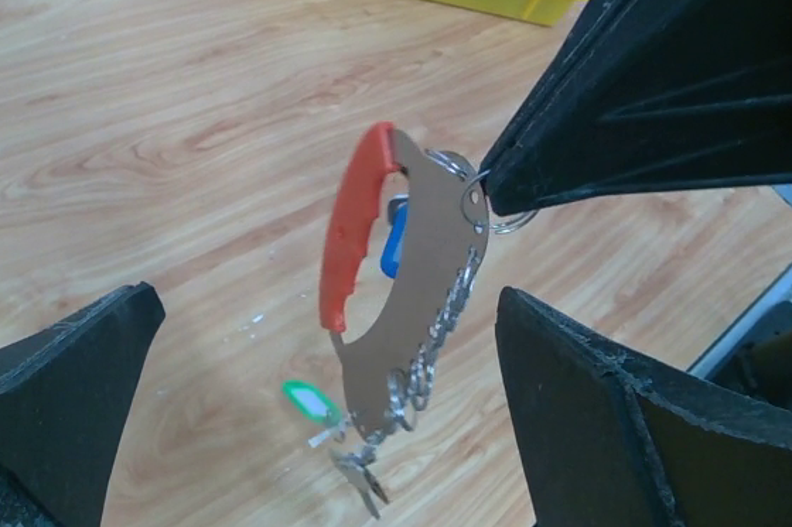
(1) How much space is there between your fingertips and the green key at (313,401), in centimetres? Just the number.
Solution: 26.6
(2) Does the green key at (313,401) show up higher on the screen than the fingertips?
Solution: no
